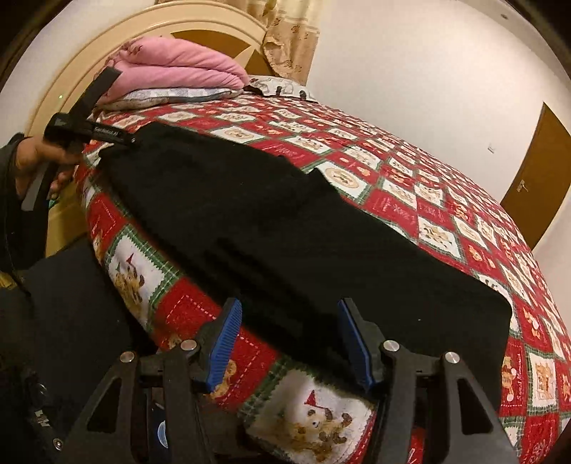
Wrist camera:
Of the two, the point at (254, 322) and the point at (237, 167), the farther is the point at (237, 167).
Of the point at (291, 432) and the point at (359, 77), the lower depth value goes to the point at (291, 432).
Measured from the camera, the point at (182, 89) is 51.2 cm away.
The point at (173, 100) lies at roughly 49.9 cm from the camera.
